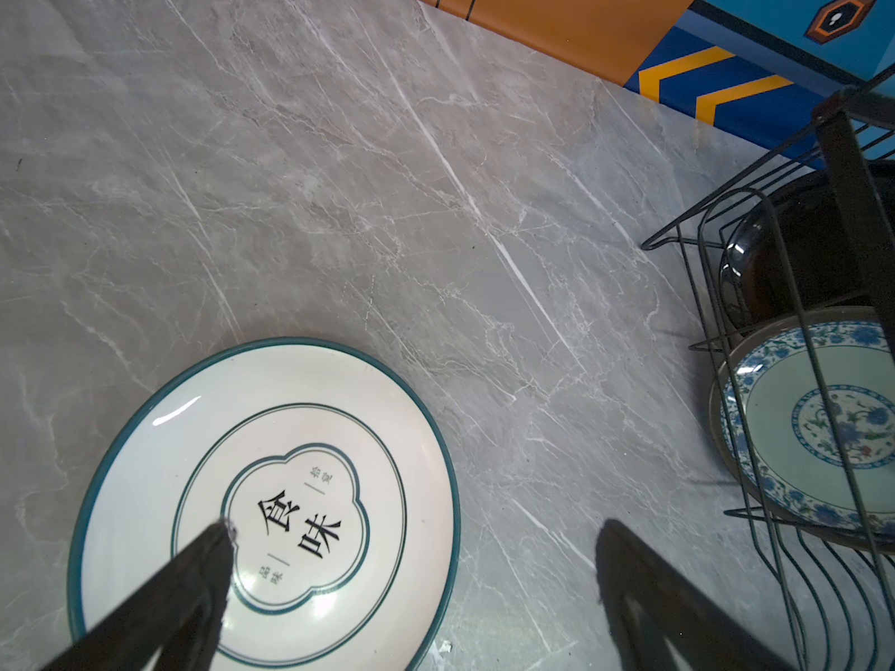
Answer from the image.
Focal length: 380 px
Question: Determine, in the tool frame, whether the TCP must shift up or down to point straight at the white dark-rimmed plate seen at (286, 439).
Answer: For pointing at the white dark-rimmed plate seen at (286, 439), the required vertical shift in the tool frame is down.

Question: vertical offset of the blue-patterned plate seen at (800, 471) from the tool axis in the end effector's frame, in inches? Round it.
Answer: For the arm to point straight at the blue-patterned plate seen at (800, 471), its up/down shift in gripper coordinates is 5 inches down.

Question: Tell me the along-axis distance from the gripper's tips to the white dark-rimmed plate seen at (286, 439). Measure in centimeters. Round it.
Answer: Roughly 10 centimeters ahead of the tips.

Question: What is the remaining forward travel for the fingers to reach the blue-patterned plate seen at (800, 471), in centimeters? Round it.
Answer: Close to 14 centimeters.

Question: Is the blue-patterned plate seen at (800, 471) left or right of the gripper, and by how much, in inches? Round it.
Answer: For the blue-patterned plate seen at (800, 471): 11 inches right.

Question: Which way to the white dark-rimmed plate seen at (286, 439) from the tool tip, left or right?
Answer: My answer: left.

